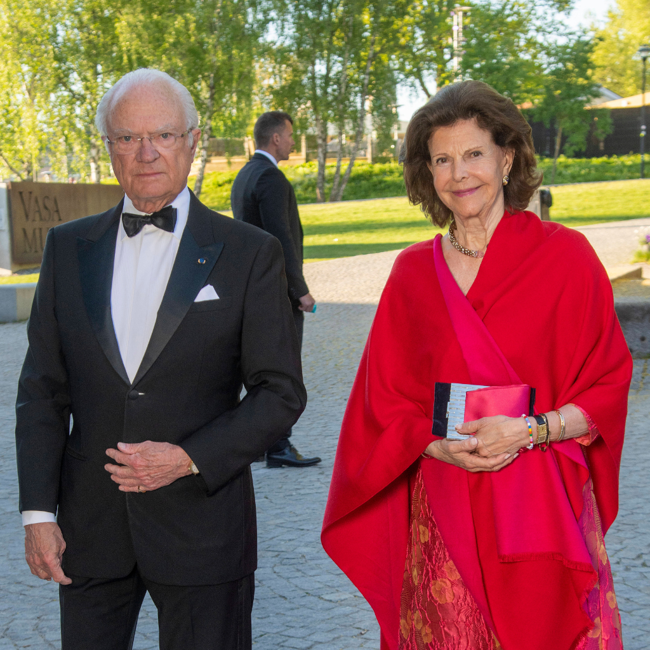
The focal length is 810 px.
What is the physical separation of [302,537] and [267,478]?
3.73 feet

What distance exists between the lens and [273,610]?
13.3 ft

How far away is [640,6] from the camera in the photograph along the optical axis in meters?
67.2

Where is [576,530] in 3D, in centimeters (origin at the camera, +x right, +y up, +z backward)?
(74, -60, -238)

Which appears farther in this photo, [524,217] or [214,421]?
[524,217]

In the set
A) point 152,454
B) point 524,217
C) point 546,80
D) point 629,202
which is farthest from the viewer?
point 546,80

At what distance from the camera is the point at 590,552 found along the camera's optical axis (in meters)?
2.46

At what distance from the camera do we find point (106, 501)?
7.46 ft

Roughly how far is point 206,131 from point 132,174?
32462 millimetres

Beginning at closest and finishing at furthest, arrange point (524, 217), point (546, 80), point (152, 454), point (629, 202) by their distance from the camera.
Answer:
point (152, 454)
point (524, 217)
point (629, 202)
point (546, 80)

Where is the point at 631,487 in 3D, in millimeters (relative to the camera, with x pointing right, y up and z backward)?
(2142, -1132, -5641)

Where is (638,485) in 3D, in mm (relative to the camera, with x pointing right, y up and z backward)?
(2200, -1126, -5676)

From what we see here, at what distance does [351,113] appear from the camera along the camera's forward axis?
35.4 meters

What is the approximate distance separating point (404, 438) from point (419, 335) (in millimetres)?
345

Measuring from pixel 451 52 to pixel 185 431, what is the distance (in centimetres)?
4409

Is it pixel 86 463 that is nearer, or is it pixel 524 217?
pixel 86 463

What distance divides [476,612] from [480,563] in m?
0.14

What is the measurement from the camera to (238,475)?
2322mm

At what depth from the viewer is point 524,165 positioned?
2822 mm

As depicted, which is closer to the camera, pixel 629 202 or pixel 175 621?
pixel 175 621

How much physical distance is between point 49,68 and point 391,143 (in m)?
17.7

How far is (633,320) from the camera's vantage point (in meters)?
8.95

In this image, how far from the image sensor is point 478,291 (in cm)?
259
